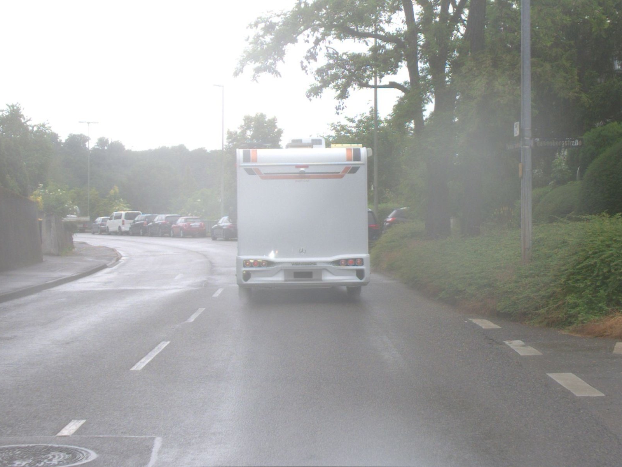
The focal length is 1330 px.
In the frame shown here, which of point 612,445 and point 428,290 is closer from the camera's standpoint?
point 612,445

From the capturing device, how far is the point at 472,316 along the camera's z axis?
19.4m

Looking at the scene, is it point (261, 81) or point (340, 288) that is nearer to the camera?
point (340, 288)

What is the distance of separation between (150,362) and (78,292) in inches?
540

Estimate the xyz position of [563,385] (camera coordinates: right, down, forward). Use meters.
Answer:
(2.31, 1.37, 12.18)

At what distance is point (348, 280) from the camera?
858 inches

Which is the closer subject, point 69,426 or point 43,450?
point 43,450

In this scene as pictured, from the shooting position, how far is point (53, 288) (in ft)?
92.7

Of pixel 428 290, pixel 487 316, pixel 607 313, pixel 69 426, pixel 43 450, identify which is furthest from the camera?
pixel 428 290

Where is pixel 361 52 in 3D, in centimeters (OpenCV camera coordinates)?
(145, -515, 3826)

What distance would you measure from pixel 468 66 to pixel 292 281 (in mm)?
11174

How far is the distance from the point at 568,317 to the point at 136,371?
680cm

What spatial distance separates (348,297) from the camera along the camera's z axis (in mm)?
21845

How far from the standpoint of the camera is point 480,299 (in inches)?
803

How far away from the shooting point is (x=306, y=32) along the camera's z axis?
31.0m

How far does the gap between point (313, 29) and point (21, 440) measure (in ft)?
78.6

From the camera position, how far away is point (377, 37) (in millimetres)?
32008

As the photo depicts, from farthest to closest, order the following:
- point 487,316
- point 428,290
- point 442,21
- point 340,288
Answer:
point 442,21 → point 428,290 → point 340,288 → point 487,316

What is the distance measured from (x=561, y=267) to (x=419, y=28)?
15.3 meters

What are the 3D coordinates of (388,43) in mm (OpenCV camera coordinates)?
(2111, -5123, 36246)

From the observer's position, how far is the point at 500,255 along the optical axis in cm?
2177

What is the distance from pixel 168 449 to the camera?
881 centimetres

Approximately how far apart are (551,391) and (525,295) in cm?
697
